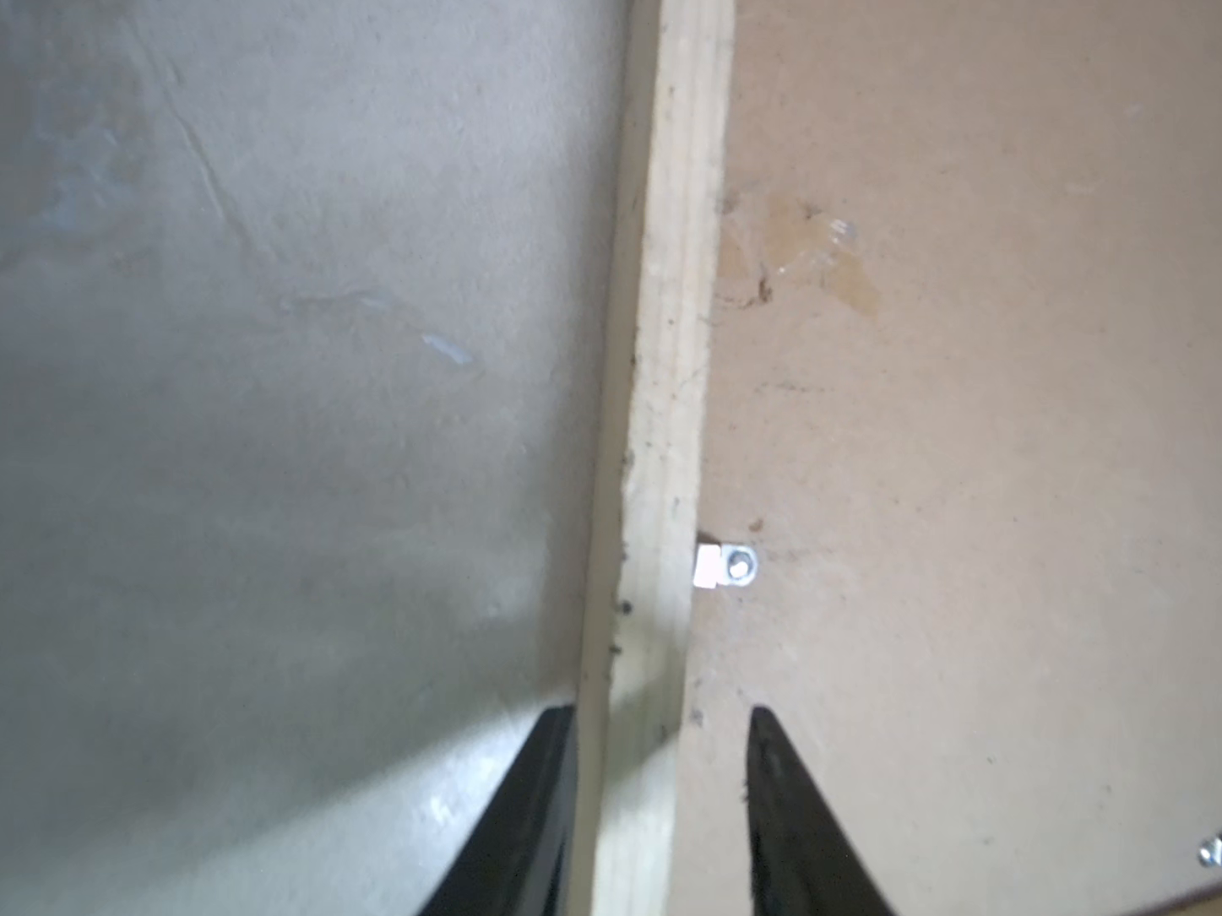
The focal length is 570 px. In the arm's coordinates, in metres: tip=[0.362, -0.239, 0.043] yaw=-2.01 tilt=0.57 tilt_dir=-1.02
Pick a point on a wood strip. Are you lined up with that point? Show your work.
Wood strip: pixel (624, 900)
Where the gripper would land: (643, 726)
Error right in the image ≈ -0.003 m
Error up in the image ≈ -0.028 m
Image right, in the arm's axes = (cos(yaw), sin(yaw)) = (cos(-2.01), sin(-2.01)) = (-0.425, -0.905)
Image up, in the arm's axes = (-sin(yaw), cos(yaw)) = (0.905, -0.425)
Move = error right × image right + error up × image up = -0.003 × (-0.425, -0.905) + (-0.028) × (0.905, -0.425) = (-0.024, 0.015) m
Target = tip + move = (0.362, -0.239) + (-0.024, 0.015) = (0.338, -0.224) m
Distance to move = √((-0.024)² + 0.015²) = 0.028 m
Lined up (within 0.02 m)? 0.028 ≥ 0.02, so no
